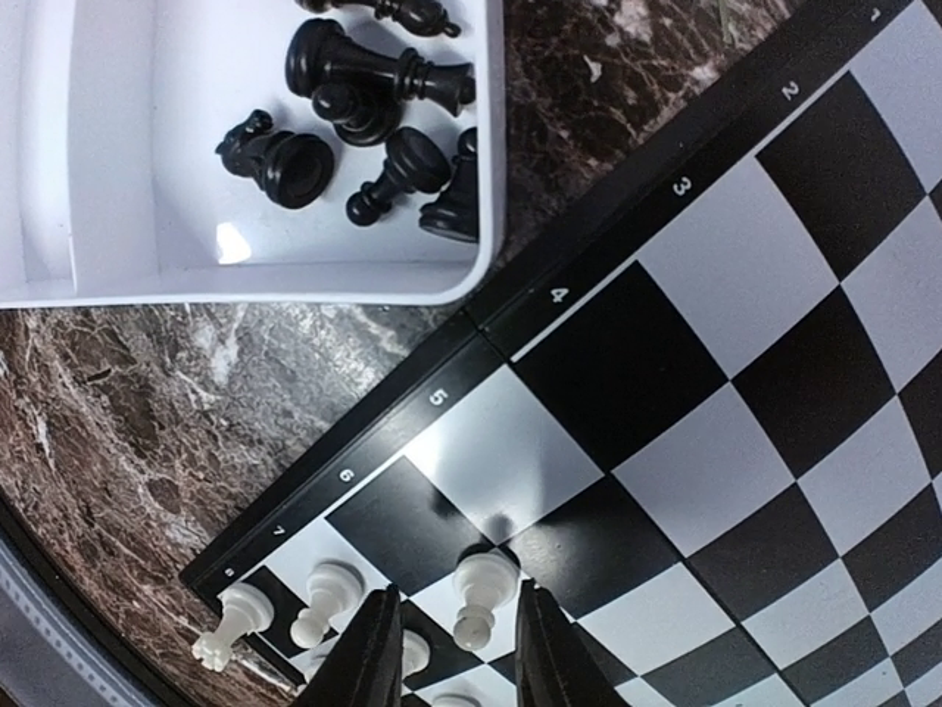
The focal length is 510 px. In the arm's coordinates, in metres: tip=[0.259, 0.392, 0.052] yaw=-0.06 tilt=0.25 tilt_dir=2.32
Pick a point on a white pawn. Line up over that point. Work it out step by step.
White pawn: pixel (482, 589)
Where the gripper would land: (477, 547)
Gap right in the image ~ 0.003 m
Gap up in the image ~ -0.009 m
Image right, in the arm's axes = (cos(yaw), sin(yaw)) = (cos(-0.06), sin(-0.06)) = (0.998, -0.060)
Image up, in the arm's axes = (-sin(yaw), cos(yaw)) = (0.060, 0.998)
Move = gap right * image right + gap up * image up = 0.003 * (0.998, -0.060) + (-0.009) * (0.060, 0.998) = (0.002, -0.009) m
Target = tip + move = (0.259, 0.392) + (0.002, -0.009) = (0.261, 0.383) m
Distance to move = sqrt(0.002**2 + (-0.009)**2) = 0.009 m
Lined up before the move (within 0.02 m)? 0.009 < 0.02, so yes
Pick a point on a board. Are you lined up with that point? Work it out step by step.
Board: pixel (736, 293)
Where the gripper would land: (477, 547)
Gap right in the image ~ 0.051 m
Gap up in the image ~ 0.062 m
Image right, in the arm's axes = (cos(yaw), sin(yaw)) = (cos(-0.06), sin(-0.06)) = (0.998, -0.060)
Image up, in the arm's axes = (-sin(yaw), cos(yaw)) = (0.060, 0.998)
Move = gap right * image right + gap up * image up = 0.051 * (0.998, -0.060) + 0.062 * (0.060, 0.998) = (0.055, 0.059) m
Target = tip + move = (0.259, 0.392) + (0.055, 0.059) = (0.314, 0.451) m
Distance to move = sqrt(0.055**2 + 0.059**2) = 0.081 m
Lined up (within 0.02 m)? 0.081 >= 0.02, so no
